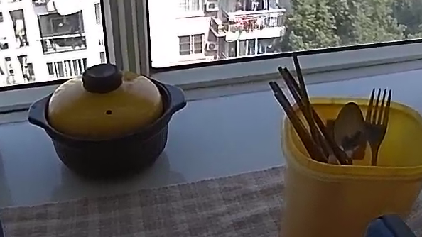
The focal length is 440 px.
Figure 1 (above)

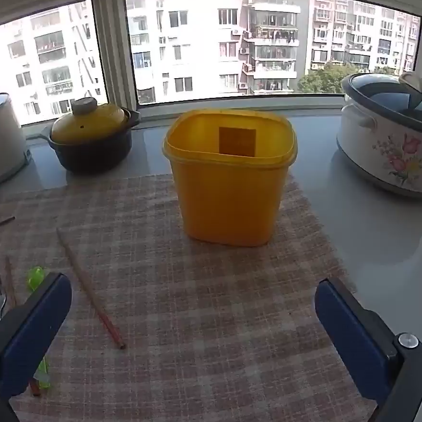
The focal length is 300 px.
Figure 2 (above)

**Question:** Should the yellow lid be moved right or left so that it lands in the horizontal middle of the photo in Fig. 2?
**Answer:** right

